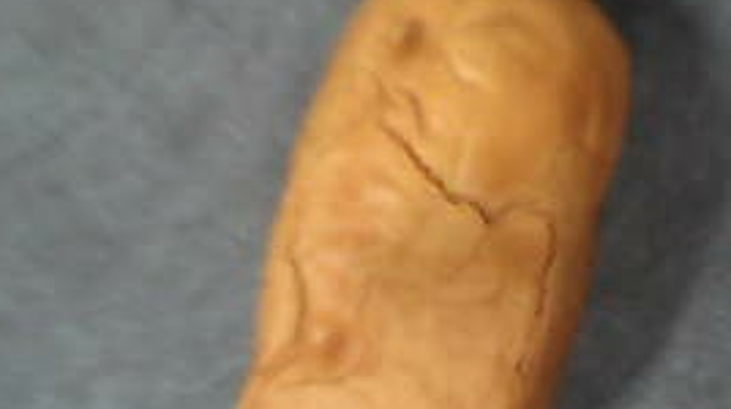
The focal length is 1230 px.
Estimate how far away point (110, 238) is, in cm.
24.4
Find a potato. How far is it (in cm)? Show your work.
Location: (435, 244)
Edges: (278, 209), (586, 281)
Size in the image = √((586 - 278)² + (281 - 209)²) = 316 px
True size ≈ 4.6 cm
Depth = focal length × true size / size in the image = 1230 × 4.6 / 316 = 17.9 cm
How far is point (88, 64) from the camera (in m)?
0.246
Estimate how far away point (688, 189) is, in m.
0.209
